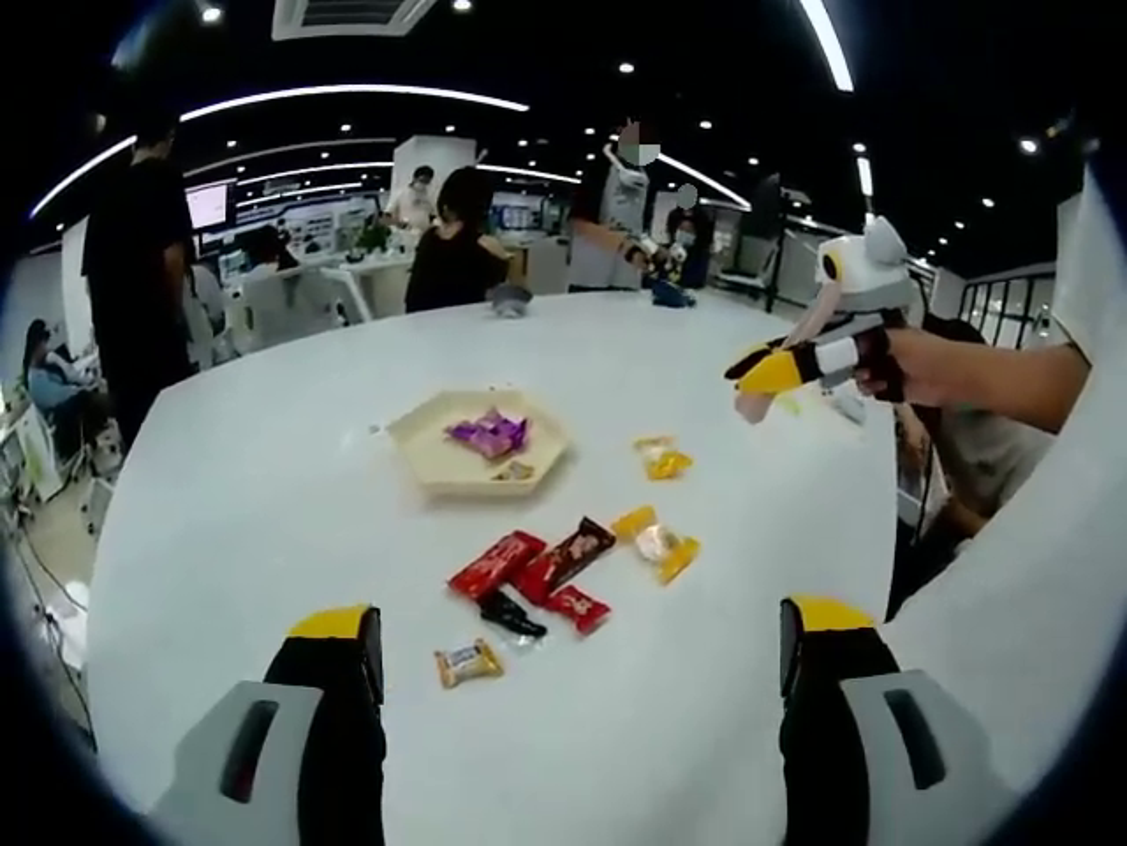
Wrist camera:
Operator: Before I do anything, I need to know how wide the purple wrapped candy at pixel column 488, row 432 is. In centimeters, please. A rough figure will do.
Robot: ~8cm
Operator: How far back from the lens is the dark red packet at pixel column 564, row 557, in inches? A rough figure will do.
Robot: ~11in
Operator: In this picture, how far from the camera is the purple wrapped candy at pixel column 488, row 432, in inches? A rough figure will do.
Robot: ~17in
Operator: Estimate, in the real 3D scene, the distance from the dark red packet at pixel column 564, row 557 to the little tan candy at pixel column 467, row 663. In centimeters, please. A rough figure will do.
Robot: ~12cm
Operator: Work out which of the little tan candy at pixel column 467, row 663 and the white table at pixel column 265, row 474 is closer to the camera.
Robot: The little tan candy
